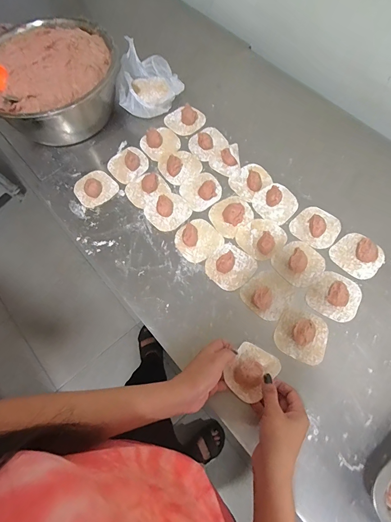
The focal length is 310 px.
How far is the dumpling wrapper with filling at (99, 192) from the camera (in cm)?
61.2
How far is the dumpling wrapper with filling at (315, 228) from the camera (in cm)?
55.6
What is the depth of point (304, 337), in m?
0.475
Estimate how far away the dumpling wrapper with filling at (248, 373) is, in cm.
45.3
